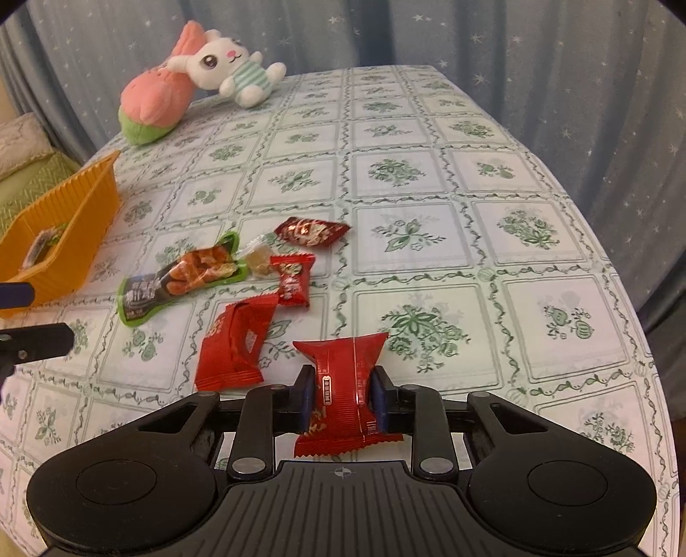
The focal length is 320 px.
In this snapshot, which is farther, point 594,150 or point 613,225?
point 613,225

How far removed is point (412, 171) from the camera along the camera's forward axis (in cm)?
28.8

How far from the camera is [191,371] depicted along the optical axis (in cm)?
19.0

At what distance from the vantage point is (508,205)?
0.798 feet

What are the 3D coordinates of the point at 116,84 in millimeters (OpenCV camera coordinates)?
(-781, -736, 715)

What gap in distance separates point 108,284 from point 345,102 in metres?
0.398

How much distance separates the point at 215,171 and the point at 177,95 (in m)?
0.247

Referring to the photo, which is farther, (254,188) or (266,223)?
(254,188)

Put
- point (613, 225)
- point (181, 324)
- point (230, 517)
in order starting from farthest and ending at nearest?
point (613, 225), point (181, 324), point (230, 517)

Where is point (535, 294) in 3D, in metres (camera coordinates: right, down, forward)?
(0.130, -0.002, 0.189)

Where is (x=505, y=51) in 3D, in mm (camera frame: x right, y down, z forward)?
(369, -553, 493)

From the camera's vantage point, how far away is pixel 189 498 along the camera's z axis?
44 millimetres

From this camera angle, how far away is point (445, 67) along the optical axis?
56.4 cm

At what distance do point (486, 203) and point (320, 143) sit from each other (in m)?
0.200

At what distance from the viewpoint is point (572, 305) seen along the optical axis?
7.02 inches

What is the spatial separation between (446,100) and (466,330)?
1.233 feet

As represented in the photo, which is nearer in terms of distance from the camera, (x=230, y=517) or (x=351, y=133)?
(x=230, y=517)

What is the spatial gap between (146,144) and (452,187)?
539 mm

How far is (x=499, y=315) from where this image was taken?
185mm

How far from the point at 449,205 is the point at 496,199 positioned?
4.6cm

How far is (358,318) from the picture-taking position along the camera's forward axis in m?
0.199

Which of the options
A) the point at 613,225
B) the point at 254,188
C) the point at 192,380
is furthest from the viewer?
the point at 613,225

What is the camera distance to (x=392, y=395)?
0.099m
